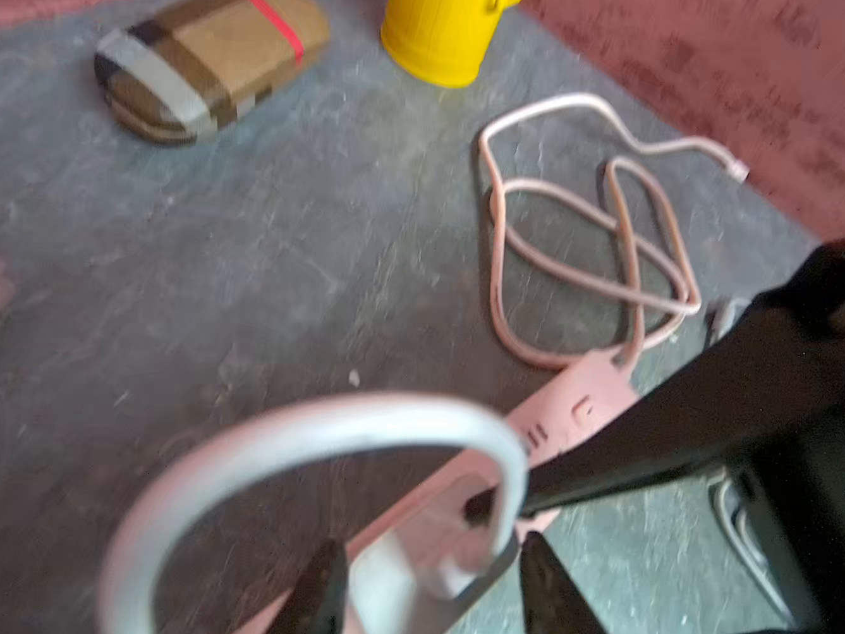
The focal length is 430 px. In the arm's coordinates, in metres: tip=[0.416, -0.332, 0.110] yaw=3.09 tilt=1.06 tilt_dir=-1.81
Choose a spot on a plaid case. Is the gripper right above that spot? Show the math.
Plaid case: at (199, 63)
Going straight down, the gripper lands at: (421, 559)
Error right in the picture: about -0.117 m
Error up in the picture: about 0.228 m
Picture right, in the arm's axes = (cos(yaw), sin(yaw)) = (cos(3.09), sin(3.09)) = (-0.999, 0.052)
Picture up, in the arm's axes = (-sin(yaw), cos(yaw)) = (-0.052, -0.999)
Move = error right * picture right + error up * picture up = -0.117 * (-0.999, 0.052) + 0.228 * (-0.052, -0.999) = (0.105, -0.234) m
Goal = tip + move = (0.416, -0.332) + (0.105, -0.234) = (0.521, -0.566) m
Distance to move = sqrt(0.105^2 + (-0.234)^2) = 0.256 m
Lined up (within 0.02 m)? 0.256 >= 0.02, so no
